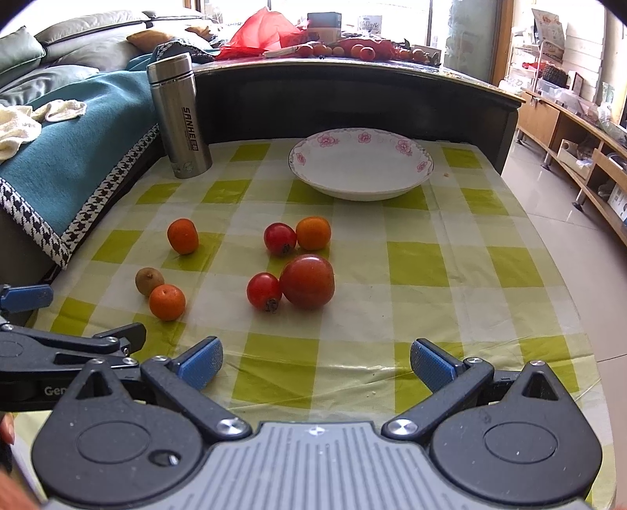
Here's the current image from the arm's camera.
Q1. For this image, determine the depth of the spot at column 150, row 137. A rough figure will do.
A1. 42 centimeters

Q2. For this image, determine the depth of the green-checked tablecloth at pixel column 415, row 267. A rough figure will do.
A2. 26 centimeters

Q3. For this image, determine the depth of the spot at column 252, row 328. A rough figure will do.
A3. 22 centimeters

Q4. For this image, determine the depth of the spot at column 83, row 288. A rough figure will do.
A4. 24 centimeters

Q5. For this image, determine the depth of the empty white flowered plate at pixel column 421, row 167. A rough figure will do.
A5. 34 centimeters

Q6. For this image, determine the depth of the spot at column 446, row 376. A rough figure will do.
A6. 9 centimeters

